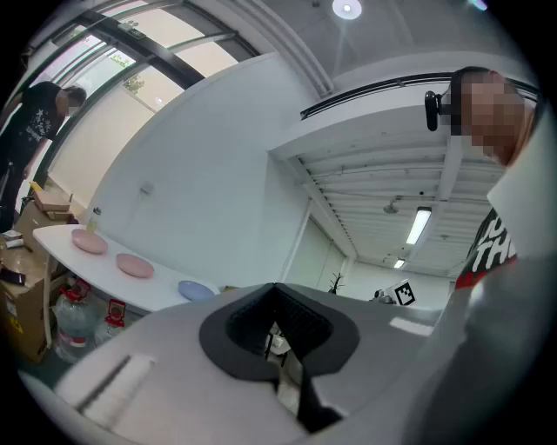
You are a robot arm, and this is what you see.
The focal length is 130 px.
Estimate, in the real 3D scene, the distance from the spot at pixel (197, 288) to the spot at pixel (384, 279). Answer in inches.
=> 229.1
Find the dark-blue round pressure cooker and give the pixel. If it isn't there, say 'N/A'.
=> N/A
